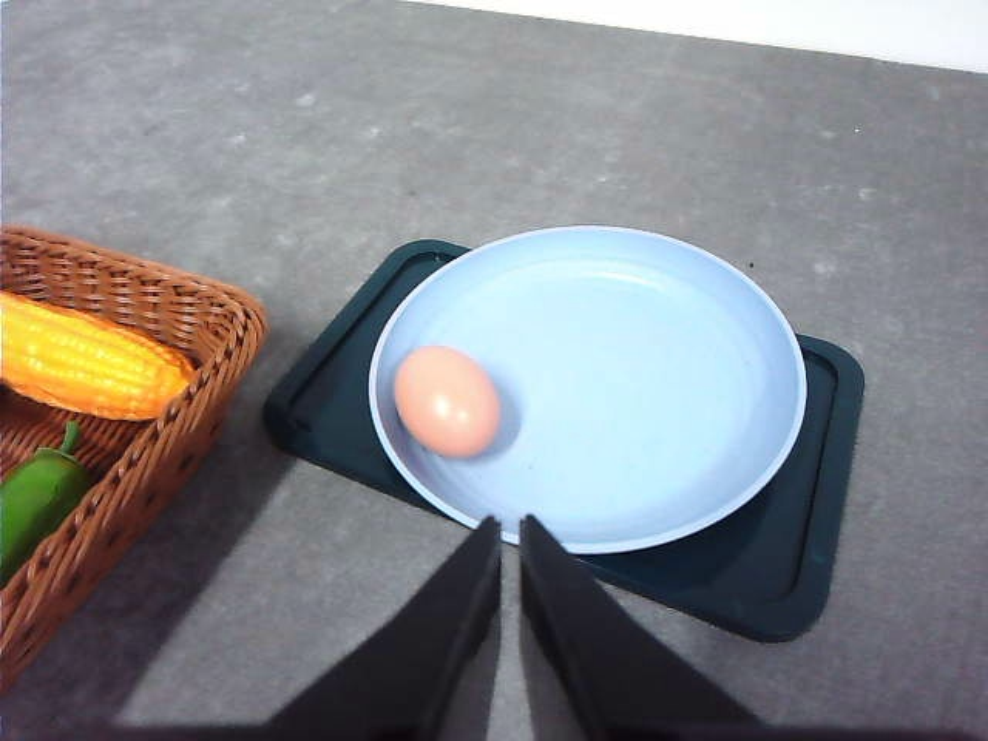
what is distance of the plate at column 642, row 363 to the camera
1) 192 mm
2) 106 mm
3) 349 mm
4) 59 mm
3
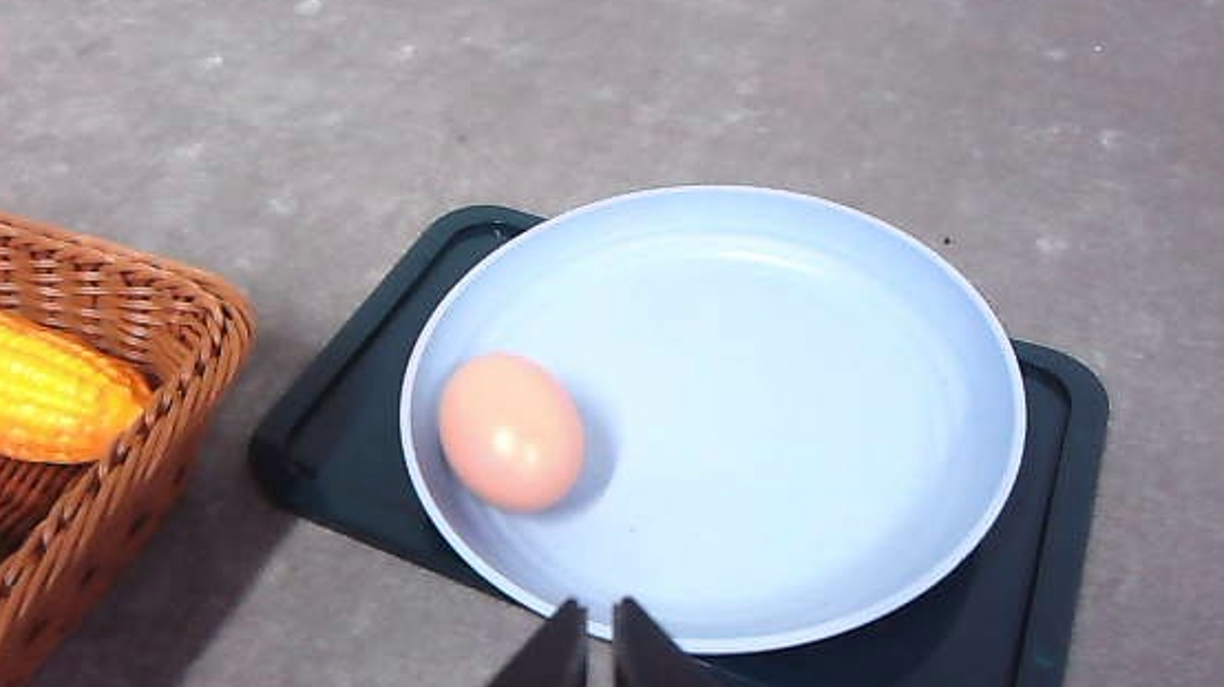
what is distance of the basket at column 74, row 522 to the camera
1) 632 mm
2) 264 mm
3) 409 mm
2
